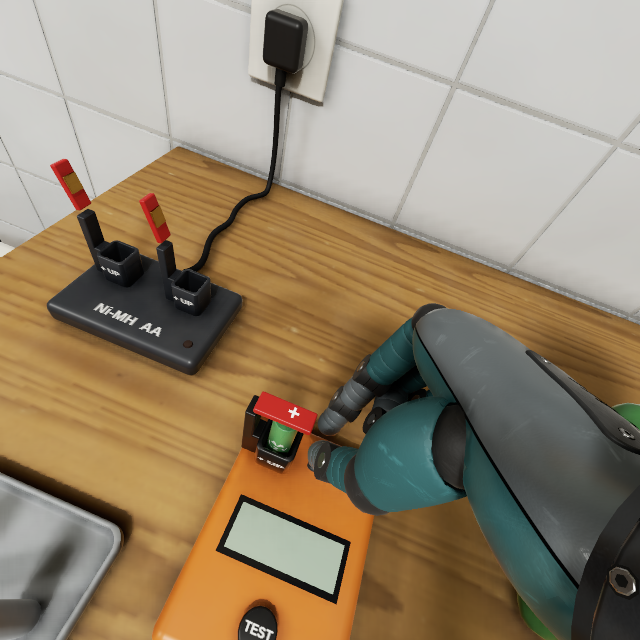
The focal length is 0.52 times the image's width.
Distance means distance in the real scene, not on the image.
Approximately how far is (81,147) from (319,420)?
56.6cm

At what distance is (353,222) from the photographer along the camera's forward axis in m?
0.425

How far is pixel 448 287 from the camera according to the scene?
38.6cm

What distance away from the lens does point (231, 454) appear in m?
0.228

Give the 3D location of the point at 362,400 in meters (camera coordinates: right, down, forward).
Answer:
(0.021, 0.041, 0.173)

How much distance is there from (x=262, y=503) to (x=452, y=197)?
36.0cm

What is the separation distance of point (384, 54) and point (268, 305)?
0.837 feet

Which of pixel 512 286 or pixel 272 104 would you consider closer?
pixel 272 104

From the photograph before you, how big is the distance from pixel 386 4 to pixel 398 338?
1.028ft

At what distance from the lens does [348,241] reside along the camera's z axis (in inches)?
15.71

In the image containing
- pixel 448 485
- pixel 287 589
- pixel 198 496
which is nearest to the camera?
pixel 448 485

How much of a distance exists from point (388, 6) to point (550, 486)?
377 millimetres

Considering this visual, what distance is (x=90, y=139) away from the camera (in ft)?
1.609

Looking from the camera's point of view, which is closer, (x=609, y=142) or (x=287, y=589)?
(x=287, y=589)

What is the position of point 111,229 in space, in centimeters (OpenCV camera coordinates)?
(-20.0, -8.7, 33.1)

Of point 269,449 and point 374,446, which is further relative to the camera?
point 269,449

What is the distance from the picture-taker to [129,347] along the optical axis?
0.249 meters

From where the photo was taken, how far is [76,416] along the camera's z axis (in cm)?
22.2

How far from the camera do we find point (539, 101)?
30.6cm

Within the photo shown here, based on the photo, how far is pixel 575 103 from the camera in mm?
299

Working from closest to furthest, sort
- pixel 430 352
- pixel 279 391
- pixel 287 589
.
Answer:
pixel 430 352, pixel 287 589, pixel 279 391

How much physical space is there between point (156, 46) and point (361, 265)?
327 mm

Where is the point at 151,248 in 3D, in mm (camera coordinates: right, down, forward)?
(-160, -68, 326)
